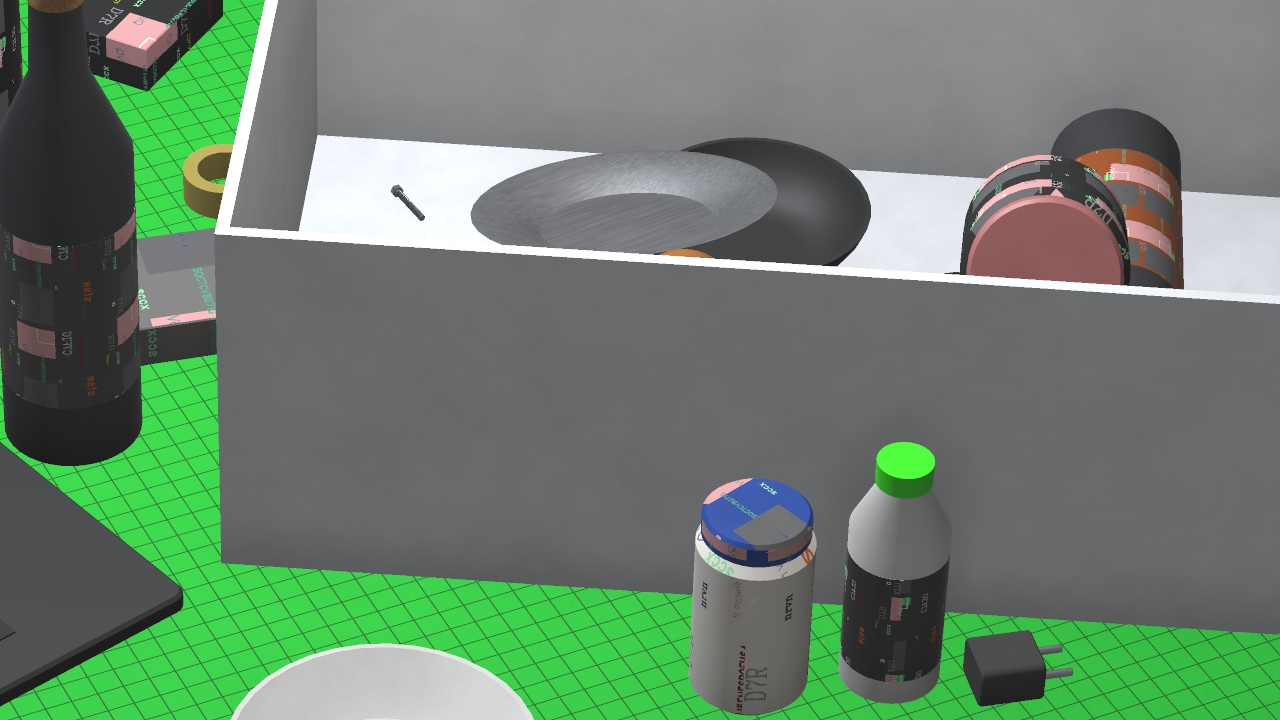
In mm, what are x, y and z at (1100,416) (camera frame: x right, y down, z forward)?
(238, 29, 2761)

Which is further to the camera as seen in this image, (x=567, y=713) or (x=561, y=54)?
(x=561, y=54)

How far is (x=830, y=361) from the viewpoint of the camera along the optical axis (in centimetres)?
275.1

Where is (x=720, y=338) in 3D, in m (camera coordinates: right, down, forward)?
(0.041, -0.011, 2.746)

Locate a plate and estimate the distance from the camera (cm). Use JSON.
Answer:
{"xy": [625, 202], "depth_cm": 301.7}

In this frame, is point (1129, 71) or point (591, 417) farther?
point (1129, 71)

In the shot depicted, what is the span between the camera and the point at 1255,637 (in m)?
2.841

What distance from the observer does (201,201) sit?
310.2 centimetres

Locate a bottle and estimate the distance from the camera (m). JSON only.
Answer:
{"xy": [896, 581], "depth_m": 2.738}

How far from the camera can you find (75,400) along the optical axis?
9.497ft

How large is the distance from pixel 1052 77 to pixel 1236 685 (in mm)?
456

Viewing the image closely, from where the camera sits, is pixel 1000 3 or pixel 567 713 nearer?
pixel 567 713

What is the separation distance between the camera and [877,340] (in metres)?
2.740

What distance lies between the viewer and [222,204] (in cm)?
274.7

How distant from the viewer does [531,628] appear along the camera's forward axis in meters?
2.828

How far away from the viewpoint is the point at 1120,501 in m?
2.795

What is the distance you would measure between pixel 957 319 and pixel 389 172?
52.4 centimetres

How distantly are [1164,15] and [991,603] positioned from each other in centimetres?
41.9

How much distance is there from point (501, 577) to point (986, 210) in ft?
1.067
